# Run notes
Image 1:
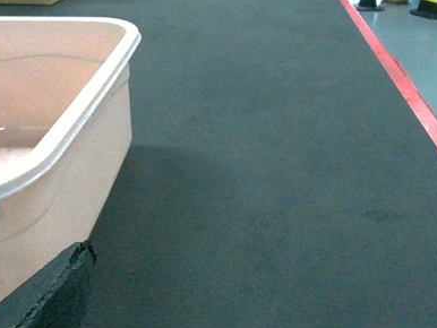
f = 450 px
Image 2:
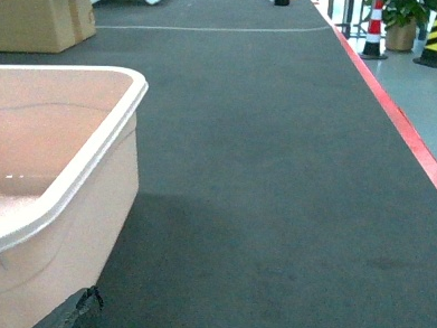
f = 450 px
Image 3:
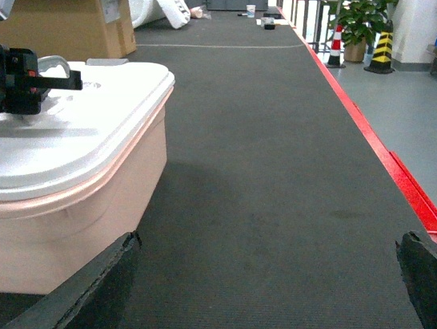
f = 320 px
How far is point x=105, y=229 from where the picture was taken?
31 centimeters
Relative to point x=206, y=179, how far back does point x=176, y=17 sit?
143 centimeters
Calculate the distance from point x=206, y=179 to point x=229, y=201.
7 centimeters
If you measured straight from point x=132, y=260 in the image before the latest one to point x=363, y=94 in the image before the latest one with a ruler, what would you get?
66 centimeters
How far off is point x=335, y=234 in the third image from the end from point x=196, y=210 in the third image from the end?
14 centimeters
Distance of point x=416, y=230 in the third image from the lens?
41 centimeters
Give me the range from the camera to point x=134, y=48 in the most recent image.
142 centimeters
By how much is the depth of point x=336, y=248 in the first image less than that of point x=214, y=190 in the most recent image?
9 centimeters
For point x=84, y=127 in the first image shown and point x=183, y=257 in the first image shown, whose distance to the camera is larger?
point x=183, y=257 in the first image shown
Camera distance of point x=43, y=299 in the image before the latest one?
30 centimeters
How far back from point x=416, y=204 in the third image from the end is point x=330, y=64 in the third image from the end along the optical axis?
35 centimeters
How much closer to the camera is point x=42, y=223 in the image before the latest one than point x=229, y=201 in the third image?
21 centimeters
